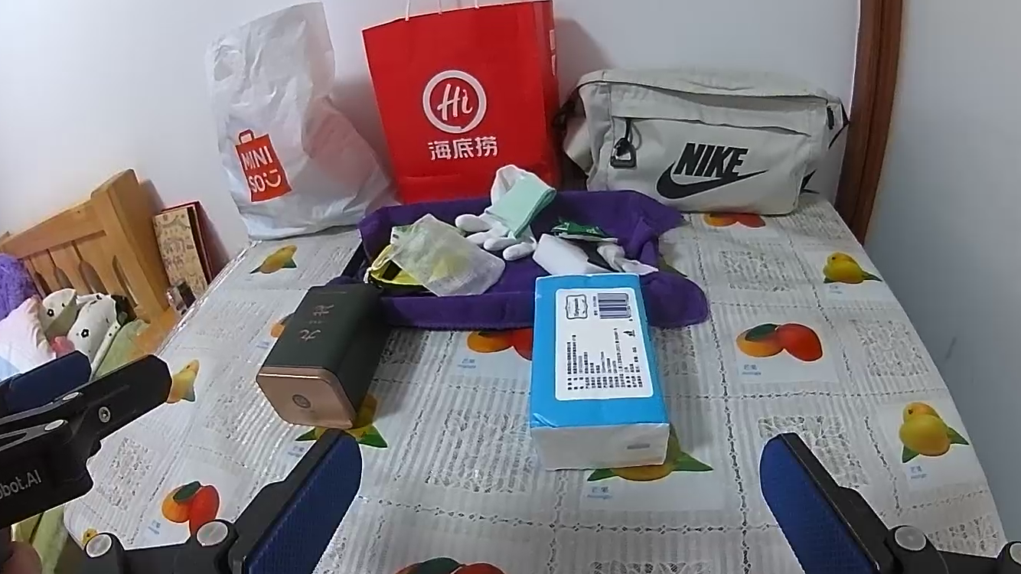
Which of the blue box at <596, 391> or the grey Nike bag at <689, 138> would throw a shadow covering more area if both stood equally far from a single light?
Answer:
The grey Nike bag.
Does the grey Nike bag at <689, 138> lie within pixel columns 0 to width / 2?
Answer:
No.
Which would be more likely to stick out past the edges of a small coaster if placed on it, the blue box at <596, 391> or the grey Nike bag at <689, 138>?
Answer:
The grey Nike bag.
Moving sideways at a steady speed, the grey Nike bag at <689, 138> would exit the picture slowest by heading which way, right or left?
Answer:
Left.
